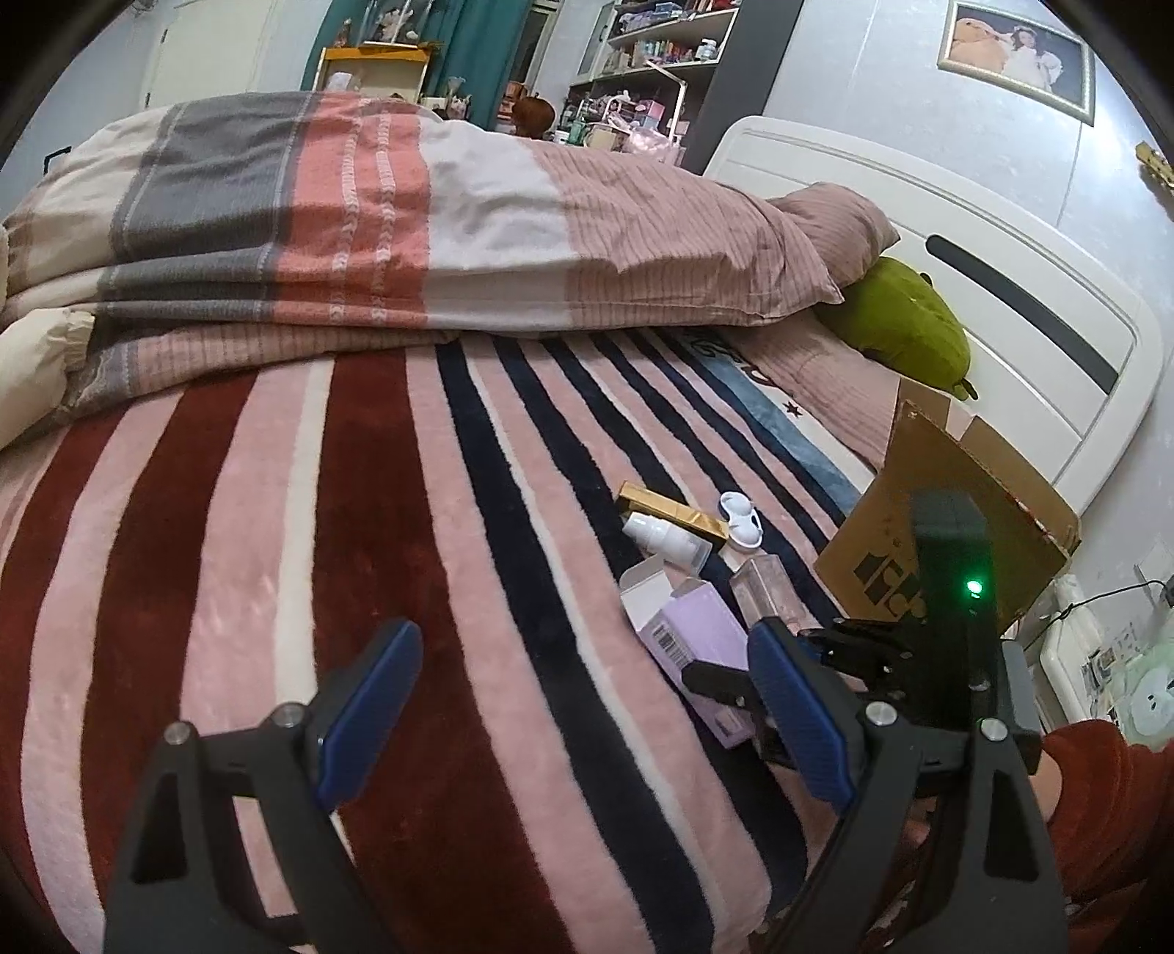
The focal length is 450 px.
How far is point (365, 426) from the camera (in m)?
0.319
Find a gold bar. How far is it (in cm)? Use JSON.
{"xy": [633, 498], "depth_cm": 32.1}
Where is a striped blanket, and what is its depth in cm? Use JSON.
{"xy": [205, 544], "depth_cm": 19.4}
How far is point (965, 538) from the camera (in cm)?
10.6
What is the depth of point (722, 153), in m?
1.175
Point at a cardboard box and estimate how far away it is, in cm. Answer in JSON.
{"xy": [682, 624], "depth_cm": 23.0}
